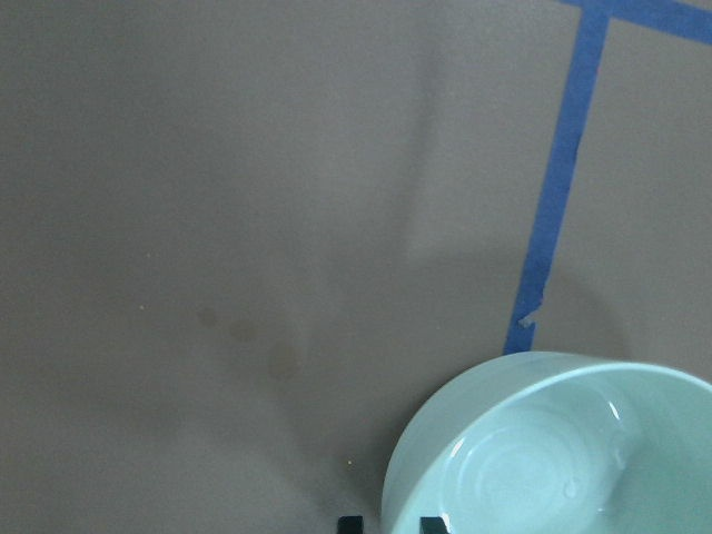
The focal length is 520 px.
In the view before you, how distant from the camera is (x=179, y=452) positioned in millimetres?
163

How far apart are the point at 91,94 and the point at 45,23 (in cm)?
2.1

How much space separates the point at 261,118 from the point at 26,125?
0.06m

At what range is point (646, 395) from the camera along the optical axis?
6.33 inches

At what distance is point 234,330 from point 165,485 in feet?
0.18

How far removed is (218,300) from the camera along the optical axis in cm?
15.7

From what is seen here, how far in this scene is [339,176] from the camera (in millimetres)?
155

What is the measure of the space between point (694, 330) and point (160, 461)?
18.6 cm

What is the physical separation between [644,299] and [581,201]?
42 millimetres

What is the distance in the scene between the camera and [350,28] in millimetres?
148

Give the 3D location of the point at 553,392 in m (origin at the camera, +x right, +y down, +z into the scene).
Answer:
(0.066, 0.041, 0.172)

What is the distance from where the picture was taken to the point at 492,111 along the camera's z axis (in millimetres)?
158

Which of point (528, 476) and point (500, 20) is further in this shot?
point (528, 476)

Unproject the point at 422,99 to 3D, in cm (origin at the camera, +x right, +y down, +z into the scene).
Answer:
(2.0, -5.1, 15.4)

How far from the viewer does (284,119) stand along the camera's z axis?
0.492 ft

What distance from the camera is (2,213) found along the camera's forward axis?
0.474 feet

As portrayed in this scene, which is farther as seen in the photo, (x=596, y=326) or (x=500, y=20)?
(x=596, y=326)

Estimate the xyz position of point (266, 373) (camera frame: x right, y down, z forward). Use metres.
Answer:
(-0.028, 0.033, 0.162)

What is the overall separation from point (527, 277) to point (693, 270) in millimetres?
60

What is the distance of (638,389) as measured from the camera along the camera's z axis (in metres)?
0.16

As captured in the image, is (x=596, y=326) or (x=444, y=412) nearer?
(x=444, y=412)
